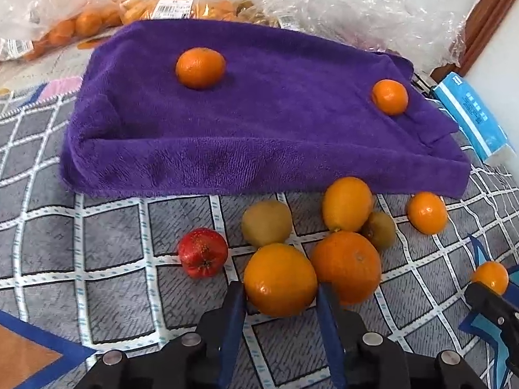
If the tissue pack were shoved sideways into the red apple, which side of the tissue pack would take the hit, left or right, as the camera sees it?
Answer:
Left.
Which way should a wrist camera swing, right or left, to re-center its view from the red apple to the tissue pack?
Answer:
Right.
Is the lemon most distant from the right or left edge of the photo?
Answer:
Left.
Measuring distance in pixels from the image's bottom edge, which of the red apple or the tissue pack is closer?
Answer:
The red apple.
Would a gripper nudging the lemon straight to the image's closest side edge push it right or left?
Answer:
Right.
